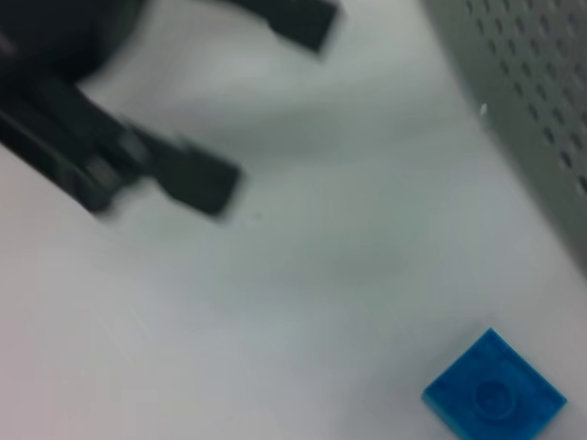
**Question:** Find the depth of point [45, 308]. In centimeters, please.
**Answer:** 23.5 centimeters.

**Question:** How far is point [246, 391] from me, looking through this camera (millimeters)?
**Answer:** 217 millimeters.

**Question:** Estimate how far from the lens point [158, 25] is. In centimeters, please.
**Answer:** 29.2 centimeters.

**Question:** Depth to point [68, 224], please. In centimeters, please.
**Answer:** 25.0 centimeters.

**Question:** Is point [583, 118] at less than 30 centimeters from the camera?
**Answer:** Yes.

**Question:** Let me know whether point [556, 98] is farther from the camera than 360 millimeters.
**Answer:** No.

